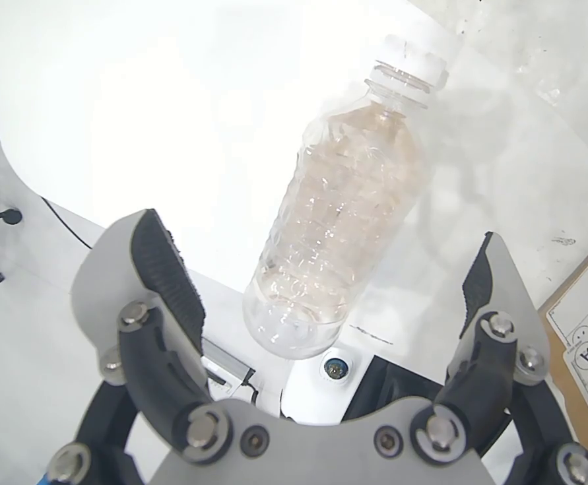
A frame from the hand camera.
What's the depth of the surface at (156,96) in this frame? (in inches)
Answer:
8.3 inches.
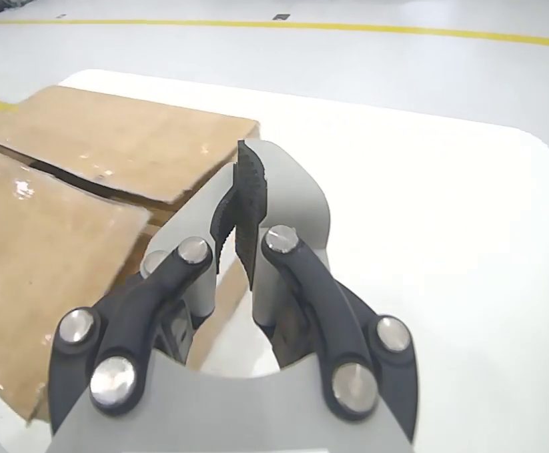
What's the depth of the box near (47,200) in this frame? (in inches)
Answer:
8.6 inches.
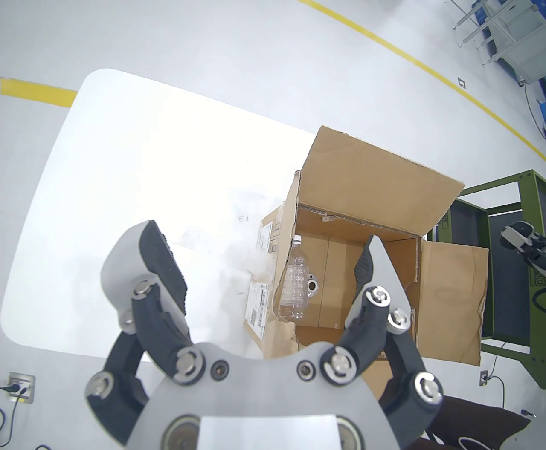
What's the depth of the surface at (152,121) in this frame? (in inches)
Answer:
17.5 inches.
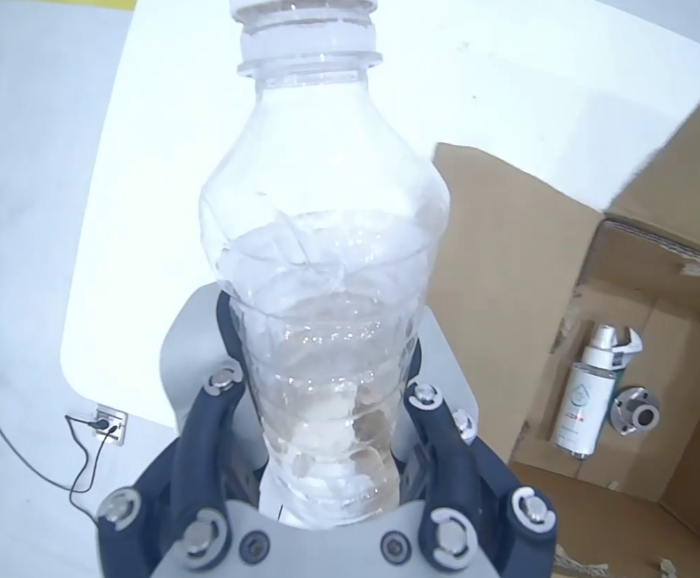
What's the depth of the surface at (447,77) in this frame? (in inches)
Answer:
14.2 inches.
